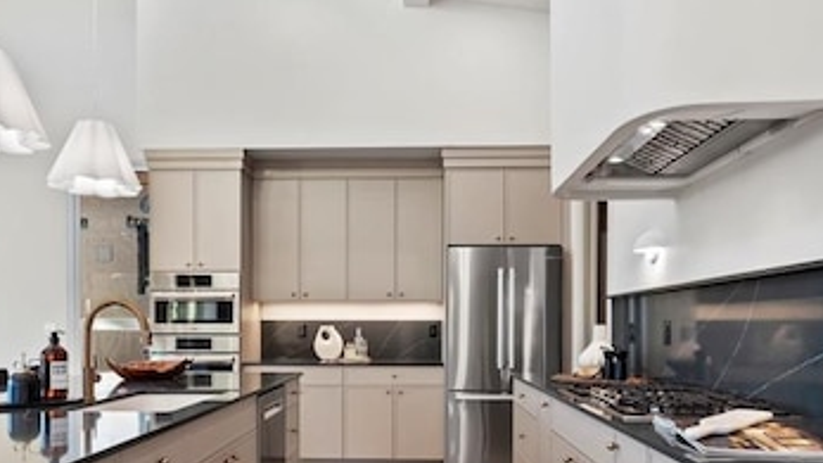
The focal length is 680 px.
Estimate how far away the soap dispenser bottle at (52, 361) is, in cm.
244.9
